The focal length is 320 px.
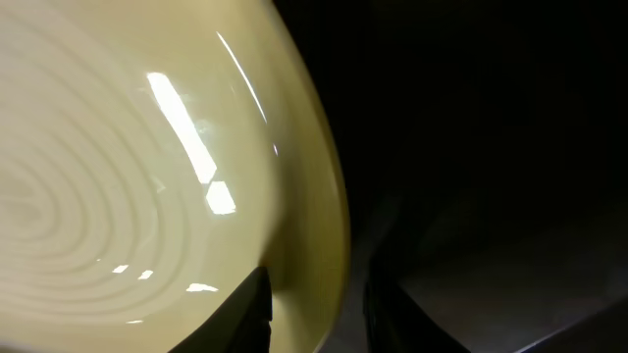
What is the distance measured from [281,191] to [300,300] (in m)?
0.037

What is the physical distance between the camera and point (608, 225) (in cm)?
8.0

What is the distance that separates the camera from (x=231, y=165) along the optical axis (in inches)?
3.27

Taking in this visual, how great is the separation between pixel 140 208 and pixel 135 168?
0.52 inches

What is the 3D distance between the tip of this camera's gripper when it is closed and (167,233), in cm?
4.6

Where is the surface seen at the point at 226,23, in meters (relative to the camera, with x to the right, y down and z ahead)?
(-0.018, -0.033, 0.068)

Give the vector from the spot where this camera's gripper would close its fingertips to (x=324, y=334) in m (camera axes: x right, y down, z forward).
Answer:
(0.004, 0.016, 0.007)

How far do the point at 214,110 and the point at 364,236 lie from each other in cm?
5.2

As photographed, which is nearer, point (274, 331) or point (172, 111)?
point (172, 111)

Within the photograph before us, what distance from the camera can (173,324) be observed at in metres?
0.113

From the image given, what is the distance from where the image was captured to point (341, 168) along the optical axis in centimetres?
7.9

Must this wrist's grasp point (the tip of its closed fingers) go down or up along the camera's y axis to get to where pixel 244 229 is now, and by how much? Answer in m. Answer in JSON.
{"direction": "up", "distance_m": 0.019}

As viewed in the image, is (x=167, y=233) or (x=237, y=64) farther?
(x=167, y=233)

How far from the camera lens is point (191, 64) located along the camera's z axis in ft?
0.242

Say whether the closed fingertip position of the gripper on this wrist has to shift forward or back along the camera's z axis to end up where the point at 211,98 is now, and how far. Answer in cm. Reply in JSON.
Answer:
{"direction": "back", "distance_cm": 1.9}

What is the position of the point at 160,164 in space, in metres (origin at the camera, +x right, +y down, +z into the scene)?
(-0.041, -0.003, 0.086)

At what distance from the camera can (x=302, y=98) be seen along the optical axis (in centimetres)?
7.0

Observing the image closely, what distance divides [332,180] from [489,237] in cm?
4.6

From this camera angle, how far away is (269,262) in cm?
9.5

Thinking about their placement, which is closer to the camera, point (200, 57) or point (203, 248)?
point (200, 57)

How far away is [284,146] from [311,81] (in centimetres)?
1.7

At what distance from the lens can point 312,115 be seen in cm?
7.2

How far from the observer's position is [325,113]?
72 millimetres

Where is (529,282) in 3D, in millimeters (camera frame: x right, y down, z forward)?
(64, 31, 92)

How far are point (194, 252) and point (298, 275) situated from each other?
33 millimetres
